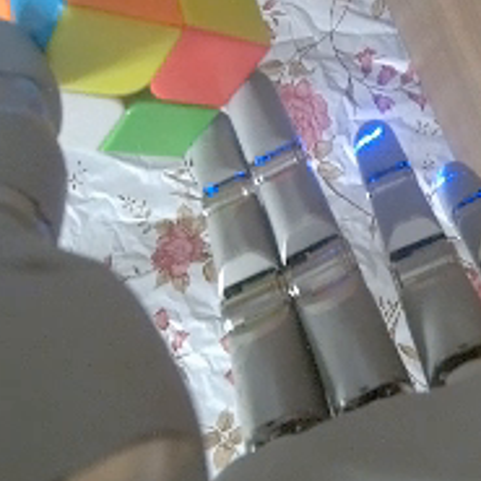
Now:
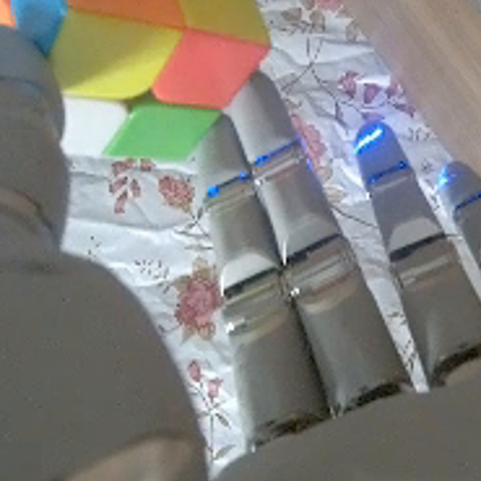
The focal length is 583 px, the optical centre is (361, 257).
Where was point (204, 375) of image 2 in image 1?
[170, 326]
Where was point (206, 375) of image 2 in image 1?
[173, 326]
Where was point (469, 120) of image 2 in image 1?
[478, 132]
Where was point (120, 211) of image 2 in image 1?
hidden
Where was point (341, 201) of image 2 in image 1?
[337, 179]
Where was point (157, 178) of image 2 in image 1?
hidden
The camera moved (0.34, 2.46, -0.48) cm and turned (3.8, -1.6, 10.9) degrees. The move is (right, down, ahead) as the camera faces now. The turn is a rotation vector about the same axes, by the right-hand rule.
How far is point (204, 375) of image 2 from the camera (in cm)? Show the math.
In image 1: (170, 326)
Lens distortion: small, but non-square pixels can throw off triangulation
Estimated depth ≈ 57.2 cm
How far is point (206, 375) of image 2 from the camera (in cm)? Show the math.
In image 1: (173, 326)
Lens distortion: small, but non-square pixels can throw off triangulation
Estimated depth ≈ 57.1 cm
